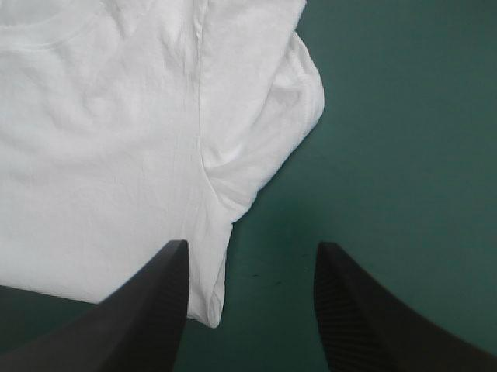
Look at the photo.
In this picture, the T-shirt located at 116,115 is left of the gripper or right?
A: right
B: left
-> B
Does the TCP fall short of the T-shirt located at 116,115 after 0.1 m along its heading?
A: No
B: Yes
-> B
